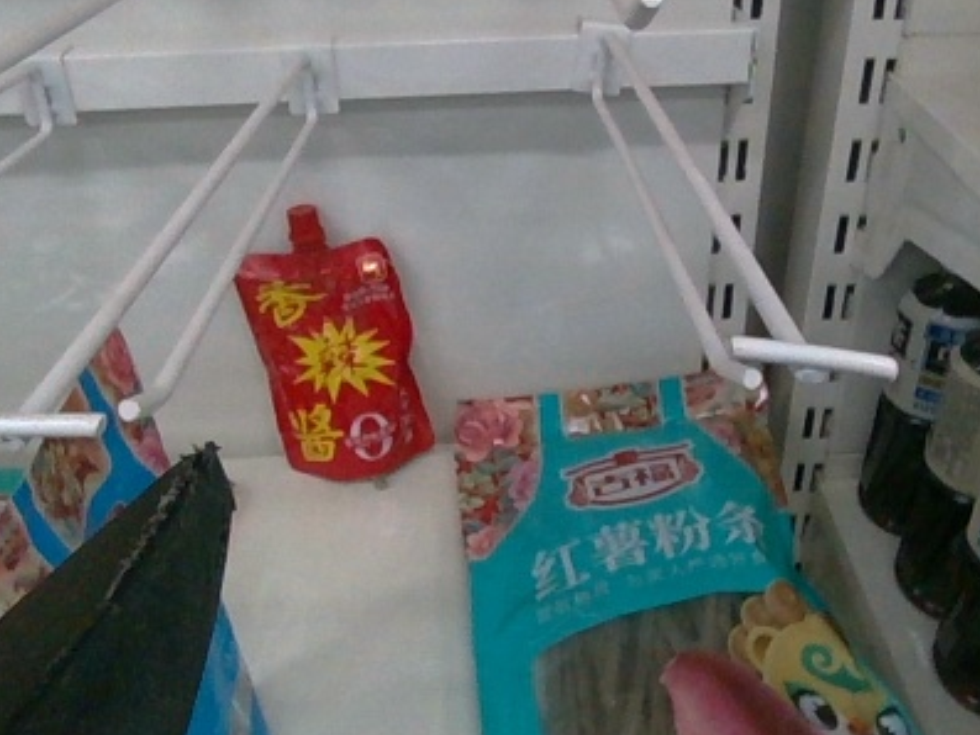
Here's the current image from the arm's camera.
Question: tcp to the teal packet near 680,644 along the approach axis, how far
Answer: 229 millimeters.

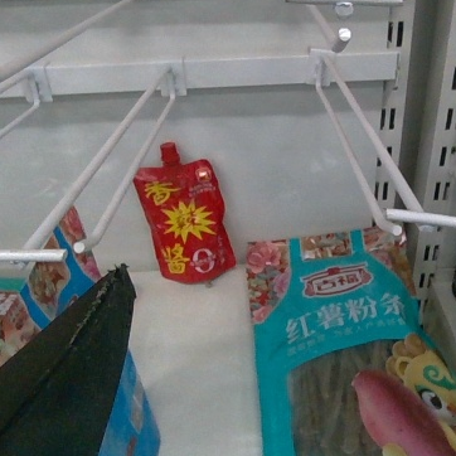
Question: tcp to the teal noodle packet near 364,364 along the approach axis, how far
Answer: 232 millimeters.

